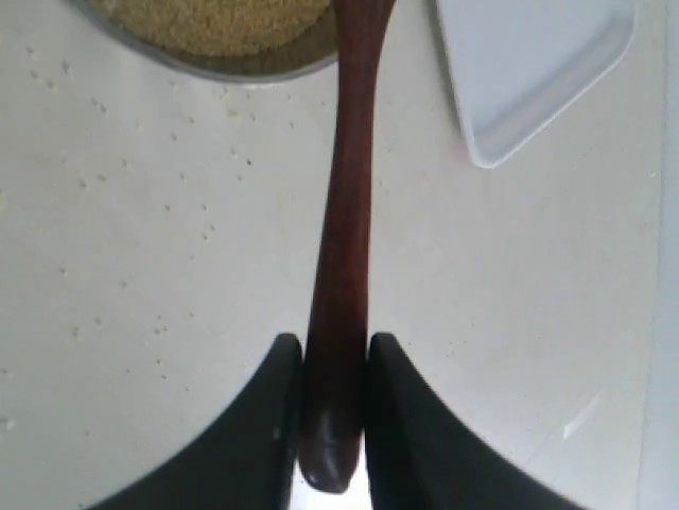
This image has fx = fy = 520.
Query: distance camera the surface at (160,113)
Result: It's 21.5 cm away.
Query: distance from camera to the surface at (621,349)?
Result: It's 70.0 cm away.
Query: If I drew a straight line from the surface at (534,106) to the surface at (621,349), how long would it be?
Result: Roughly 47.1 cm.
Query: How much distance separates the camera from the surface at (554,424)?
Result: Looks like 64.4 cm.
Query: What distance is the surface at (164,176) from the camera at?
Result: Approximately 22.5 cm.
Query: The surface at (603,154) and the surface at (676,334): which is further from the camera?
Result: The surface at (676,334), it's more distant.
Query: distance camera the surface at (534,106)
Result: Roughly 37.4 cm.
